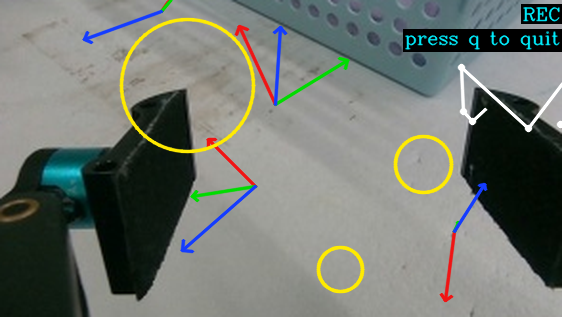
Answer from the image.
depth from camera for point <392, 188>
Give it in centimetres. It's roughly 19.2cm from the lens.
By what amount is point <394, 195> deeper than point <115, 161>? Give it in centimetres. 11.2cm more distance.
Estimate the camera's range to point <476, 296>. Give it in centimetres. Roughly 15.7cm.
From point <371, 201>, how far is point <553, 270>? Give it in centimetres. The distance is about 10.8cm.
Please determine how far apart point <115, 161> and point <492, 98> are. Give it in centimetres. ~8.6cm
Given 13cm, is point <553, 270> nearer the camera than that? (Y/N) Y
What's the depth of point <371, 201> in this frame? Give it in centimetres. Close to 18.7cm.
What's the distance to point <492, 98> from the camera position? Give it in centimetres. I'd say 9.8cm.
